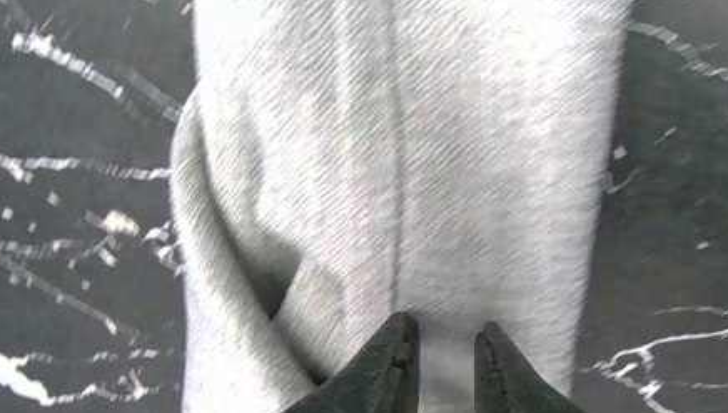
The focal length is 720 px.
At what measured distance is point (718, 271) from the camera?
15.8 centimetres

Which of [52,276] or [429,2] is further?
[52,276]

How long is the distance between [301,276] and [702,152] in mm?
91

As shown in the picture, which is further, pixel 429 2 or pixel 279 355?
pixel 279 355

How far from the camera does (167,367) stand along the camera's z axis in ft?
0.675

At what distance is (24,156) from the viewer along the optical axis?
19.0 centimetres

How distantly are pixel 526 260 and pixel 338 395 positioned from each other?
6.4cm

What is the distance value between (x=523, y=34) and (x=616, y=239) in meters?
0.056

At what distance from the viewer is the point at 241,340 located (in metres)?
0.166

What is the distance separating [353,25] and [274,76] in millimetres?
20

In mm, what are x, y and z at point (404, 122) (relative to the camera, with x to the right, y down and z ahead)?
(8, -16, 142)

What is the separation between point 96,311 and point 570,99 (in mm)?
139

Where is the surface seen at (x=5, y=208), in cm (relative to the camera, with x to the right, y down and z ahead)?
(-9.1, 0.1, 19.7)

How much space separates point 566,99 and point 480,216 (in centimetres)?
2.9

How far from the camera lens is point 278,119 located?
0.488 ft

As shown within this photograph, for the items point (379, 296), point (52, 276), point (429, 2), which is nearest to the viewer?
point (429, 2)

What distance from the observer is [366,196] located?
0.487ft

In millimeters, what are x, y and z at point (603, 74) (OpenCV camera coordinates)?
(46, -25, 135)

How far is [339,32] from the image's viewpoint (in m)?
0.138

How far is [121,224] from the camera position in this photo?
0.627 feet

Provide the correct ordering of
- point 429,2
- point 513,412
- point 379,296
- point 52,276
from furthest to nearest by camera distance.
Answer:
point 52,276
point 379,296
point 429,2
point 513,412

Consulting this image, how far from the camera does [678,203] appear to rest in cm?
15.4

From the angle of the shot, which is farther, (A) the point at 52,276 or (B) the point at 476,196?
(A) the point at 52,276
